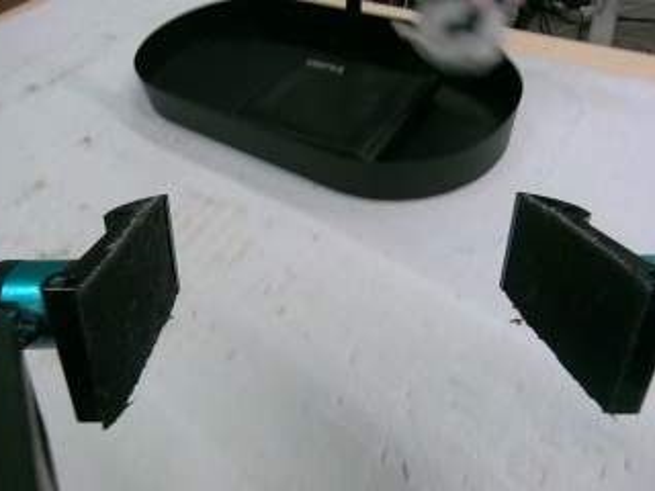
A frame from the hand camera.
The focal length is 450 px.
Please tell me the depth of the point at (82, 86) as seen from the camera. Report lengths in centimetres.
The camera is 37.7 centimetres from the point at (82, 86).

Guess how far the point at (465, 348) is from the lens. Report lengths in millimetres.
About 200 millimetres from the camera.

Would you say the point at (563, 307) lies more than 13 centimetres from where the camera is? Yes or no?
no

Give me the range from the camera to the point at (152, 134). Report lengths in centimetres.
Depth: 31.9 centimetres.

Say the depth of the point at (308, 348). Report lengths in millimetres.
Roughly 204 millimetres from the viewpoint.

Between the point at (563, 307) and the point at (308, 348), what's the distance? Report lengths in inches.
Looks like 5.1 inches.

